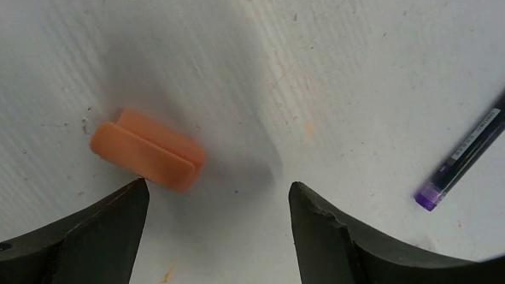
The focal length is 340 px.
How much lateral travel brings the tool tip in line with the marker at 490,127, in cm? right by 13.1 cm
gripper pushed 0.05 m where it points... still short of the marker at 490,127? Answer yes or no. no
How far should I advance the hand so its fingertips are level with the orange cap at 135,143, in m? 0.006 m
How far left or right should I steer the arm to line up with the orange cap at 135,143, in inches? left by 1.3 in
